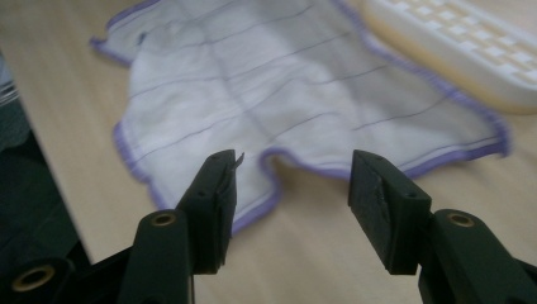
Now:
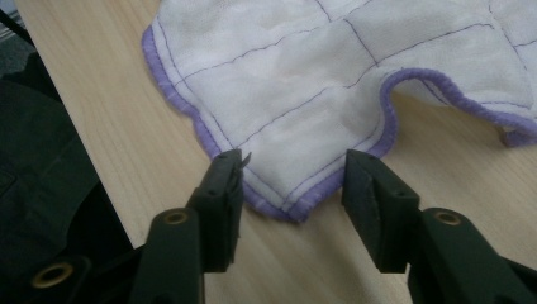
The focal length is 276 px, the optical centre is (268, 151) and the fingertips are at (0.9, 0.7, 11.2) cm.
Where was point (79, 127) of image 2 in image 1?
[67, 195]
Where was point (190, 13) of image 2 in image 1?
[148, 110]
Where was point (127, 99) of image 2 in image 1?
[101, 173]
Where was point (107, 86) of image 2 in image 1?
[88, 164]
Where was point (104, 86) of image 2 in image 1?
[86, 164]
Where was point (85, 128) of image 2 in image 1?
[71, 195]
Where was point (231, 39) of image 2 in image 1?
[177, 127]
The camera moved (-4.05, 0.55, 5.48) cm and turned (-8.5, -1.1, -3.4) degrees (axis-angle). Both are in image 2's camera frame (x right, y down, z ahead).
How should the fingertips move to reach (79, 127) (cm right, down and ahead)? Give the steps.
In image 1: (67, 195)
Lens distortion: small
Without the rotation = (67, 195) rotated by (8.5, 1.1, 3.4) degrees = (76, 142)
Parallax in y = 142 − 127 = 15 px
Pixels from centre = 142 − 151 = -9 px
Depth = (focal length × move down − pixels from centre × move ahead) / parallax = (276 × 0.55 − (-9) × 5.48) / 15 = (151.8 − (-49.32)) / 15 = 201.12 / 15 = 13.4 cm
Right of the camera = (x − centre x) × depth / focal length = (79 − 268) × 13.4 / 276 = -9.2 cm
Down from the camera = (y − centre y) × depth / focal length = (127 − 151) × 13.4 / 276 = -1.2 cm
From the fingertips = (right, down, depth) − fingertips = (-9.2, -1.2, 13.4) − (0.9, 0.7, 11.2) = (-10.1, -1.9, 2.2) cm
Is that point where the fingertips would close? no
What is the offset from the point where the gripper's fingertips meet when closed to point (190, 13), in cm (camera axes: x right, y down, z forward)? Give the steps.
In image 1: (148, 110)
Lens distortion: small
Without the rotation = (148, 110) rotated by (8.5, 1.1, 3.4) degrees = (154, 60)
Parallax in y = 60 − 13 = 47 px
Pixels from centre = 60 − 151 = -91 px
Depth = (focal length × move down − pixels from centre × move ahead) / parallax = (276 × 0.55 − (-91) × 5.48) / 47 = (151.8 − (-498.68)) / 47 = 650.48 / 47 = 13.8 cm
Right of the camera = (x − centre x) × depth / focal length = (190 − 268) × 13.8 / 276 = -3.9 cm
Down from the camera = (y − centre y) × depth / focal length = (13 − 151) × 13.8 / 276 = -6.9 cm
From the fingertips = (right, down, depth) − fingertips = (-3.9, -6.9, 13.8) − (0.9, 0.7, 11.2) = (-4.8, -7.6, 2.6) cm
Is that point where the fingertips would close? no
